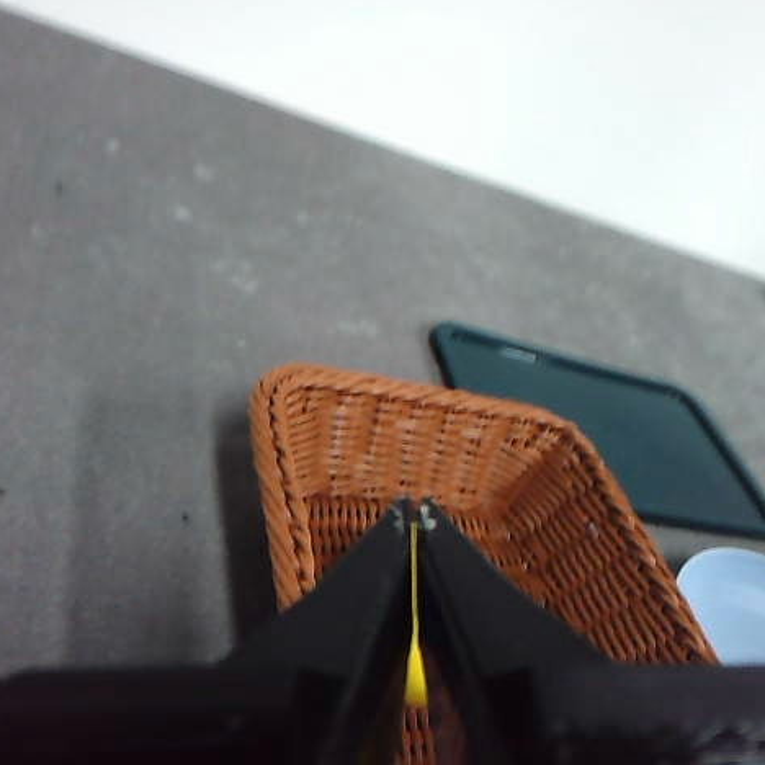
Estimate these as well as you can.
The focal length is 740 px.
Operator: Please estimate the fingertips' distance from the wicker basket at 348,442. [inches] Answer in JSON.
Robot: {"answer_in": 9.1}
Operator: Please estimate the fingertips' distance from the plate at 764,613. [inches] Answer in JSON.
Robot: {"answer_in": 16.8}
